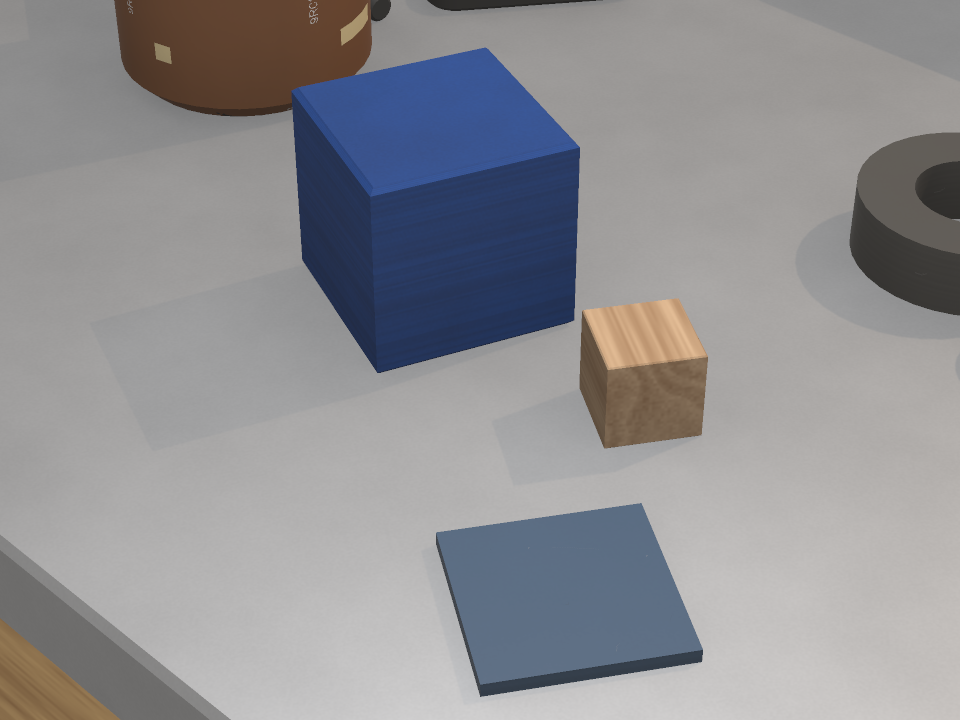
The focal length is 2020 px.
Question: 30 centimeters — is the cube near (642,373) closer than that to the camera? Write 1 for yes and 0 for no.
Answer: 0

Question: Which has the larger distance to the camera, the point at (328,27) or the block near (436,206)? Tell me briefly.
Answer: That's the point at (328,27).

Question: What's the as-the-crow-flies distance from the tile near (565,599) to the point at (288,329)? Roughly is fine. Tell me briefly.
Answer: Straight line: 13 centimeters.

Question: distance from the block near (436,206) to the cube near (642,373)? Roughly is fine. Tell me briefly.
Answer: Somewhere around 6 centimeters.

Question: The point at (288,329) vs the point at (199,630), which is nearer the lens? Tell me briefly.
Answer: The point at (199,630) is in front.

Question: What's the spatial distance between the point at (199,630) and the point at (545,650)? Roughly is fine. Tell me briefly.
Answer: It comes to 8 centimeters.

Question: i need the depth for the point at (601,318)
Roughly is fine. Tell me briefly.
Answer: About 49 centimeters from the camera.

